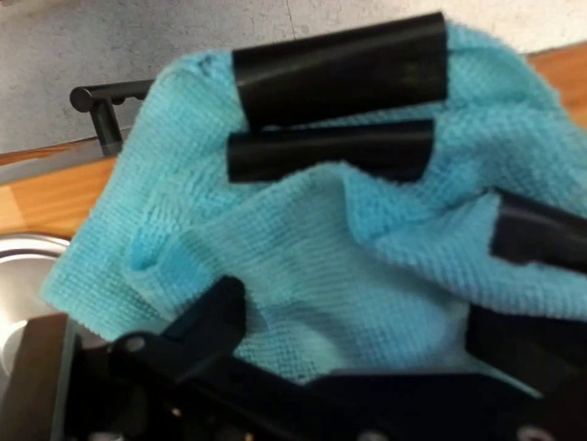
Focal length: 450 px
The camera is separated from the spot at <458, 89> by 11 cm.
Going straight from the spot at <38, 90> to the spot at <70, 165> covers 70 cm.
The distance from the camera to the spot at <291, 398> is 8 cm.
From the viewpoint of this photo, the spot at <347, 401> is 8 cm away.
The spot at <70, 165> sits 15 cm from the camera.
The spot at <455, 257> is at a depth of 11 cm.
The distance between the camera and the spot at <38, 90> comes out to 72 cm.
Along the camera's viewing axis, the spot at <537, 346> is 10 cm out.
